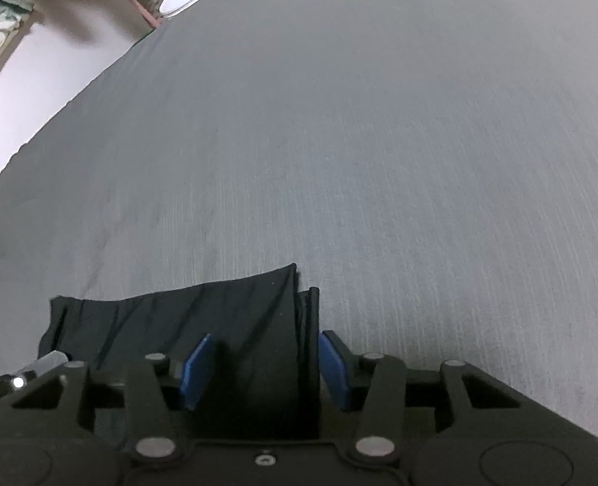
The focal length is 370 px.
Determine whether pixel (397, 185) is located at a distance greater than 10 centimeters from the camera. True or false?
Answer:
true
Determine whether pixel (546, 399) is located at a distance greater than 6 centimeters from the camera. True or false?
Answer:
true
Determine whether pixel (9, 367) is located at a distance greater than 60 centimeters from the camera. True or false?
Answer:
false
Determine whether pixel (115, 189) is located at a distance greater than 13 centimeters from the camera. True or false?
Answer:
true
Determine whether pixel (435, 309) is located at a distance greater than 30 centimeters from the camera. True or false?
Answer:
false
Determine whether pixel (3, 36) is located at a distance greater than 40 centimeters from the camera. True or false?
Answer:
true
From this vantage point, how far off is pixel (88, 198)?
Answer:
roughly 29.5 centimeters
